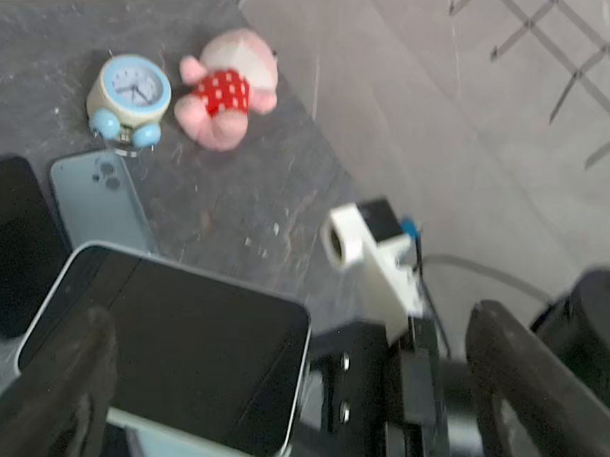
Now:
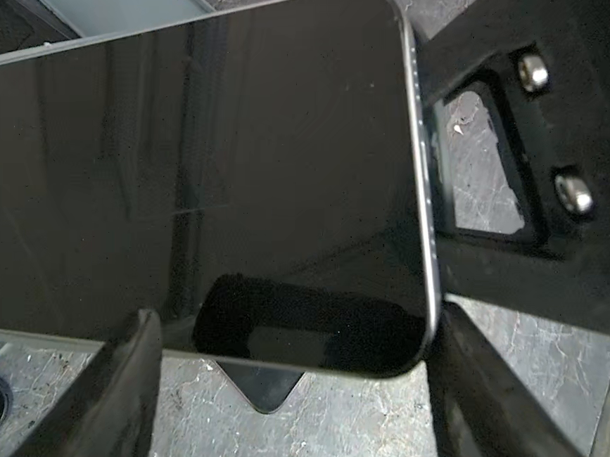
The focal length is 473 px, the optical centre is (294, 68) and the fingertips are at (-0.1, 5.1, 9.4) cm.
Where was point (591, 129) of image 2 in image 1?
[355, 390]
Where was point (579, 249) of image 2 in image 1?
[340, 433]
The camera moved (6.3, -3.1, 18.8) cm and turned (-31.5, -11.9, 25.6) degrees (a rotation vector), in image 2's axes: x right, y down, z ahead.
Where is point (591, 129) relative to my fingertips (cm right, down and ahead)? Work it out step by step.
In image 1: (355, 390)
Lens distortion: small, but non-square pixels can throw off triangulation
Estimated depth ≈ 8.2 cm
Right of the camera = (x - centre x) * depth / focal length = (591 - 294) * 8.2 / 473 = 5.1 cm
Down from the camera = (y - centre y) * depth / focal length = (129 - 68) * 8.2 / 473 = 1.1 cm
From the fingertips = (right, down, depth) - fingertips = (5.1, 1.1, 8.2) - (-0.1, 5.1, 9.4) = (5.2, -4.0, -1.2) cm
Between the fingers? no
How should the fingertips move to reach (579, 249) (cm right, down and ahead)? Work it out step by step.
In image 1: (340, 433)
Lens distortion: small, but non-square pixels can throw off triangulation
Estimated depth ≈ 8.3 cm
Right of the camera ≈ 5.0 cm
Down from the camera ≈ 3.0 cm
From the fingertips = (right, down, depth) - fingertips = (5.0, 3.0, 8.3) - (-0.1, 5.1, 9.4) = (5.1, -2.1, -1.1) cm
Between the fingers? no
